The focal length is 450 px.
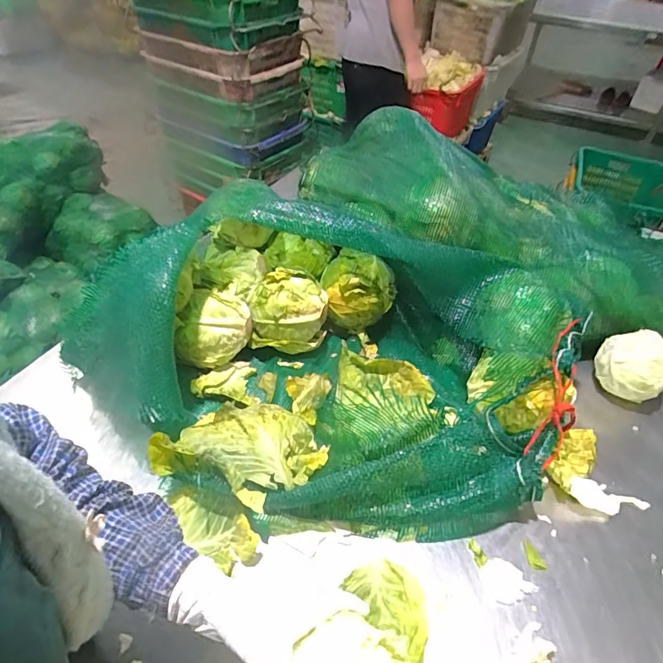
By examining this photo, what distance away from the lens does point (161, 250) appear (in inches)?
23.90

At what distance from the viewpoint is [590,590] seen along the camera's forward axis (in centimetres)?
54.0

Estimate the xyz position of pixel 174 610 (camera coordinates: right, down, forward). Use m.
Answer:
(-0.128, 0.227, 0.365)

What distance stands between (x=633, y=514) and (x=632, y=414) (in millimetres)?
182

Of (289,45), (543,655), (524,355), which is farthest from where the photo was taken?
(289,45)

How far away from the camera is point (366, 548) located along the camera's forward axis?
1.873 feet

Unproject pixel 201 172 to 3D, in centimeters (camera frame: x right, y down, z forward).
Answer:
(-64.3, -78.7, 221.6)

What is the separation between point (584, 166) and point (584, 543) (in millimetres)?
2090

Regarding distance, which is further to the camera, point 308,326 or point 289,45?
point 289,45

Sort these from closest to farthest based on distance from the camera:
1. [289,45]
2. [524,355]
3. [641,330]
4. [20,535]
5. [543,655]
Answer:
[20,535] → [543,655] → [524,355] → [641,330] → [289,45]

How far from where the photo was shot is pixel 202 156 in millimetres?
2132

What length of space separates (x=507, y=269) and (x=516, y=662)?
501 mm

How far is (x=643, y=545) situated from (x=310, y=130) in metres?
2.275

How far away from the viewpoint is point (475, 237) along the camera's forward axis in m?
0.740

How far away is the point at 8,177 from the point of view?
156.4cm

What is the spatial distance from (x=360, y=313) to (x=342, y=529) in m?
0.352

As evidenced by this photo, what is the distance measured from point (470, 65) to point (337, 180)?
69.13 inches

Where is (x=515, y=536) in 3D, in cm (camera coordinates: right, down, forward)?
(23.9, 26.7, 58.3)

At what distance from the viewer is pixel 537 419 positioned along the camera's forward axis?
0.619 metres

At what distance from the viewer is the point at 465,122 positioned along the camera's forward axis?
2363 millimetres

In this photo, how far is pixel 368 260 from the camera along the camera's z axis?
778 mm

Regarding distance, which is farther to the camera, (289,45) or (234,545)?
(289,45)

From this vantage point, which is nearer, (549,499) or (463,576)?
(463,576)
